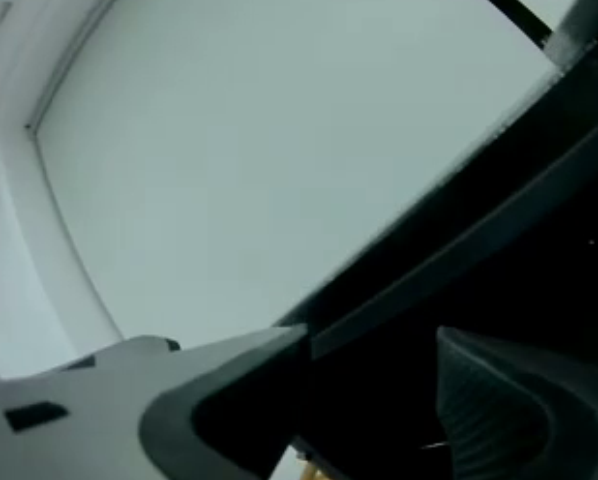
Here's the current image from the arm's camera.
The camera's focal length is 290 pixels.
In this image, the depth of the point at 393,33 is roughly 64 centimeters.
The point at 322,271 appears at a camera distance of 81 centimeters.
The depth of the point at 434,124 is 65 centimeters.
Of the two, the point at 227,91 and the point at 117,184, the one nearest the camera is the point at 227,91.
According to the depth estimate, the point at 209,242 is 94 centimeters from the camera.
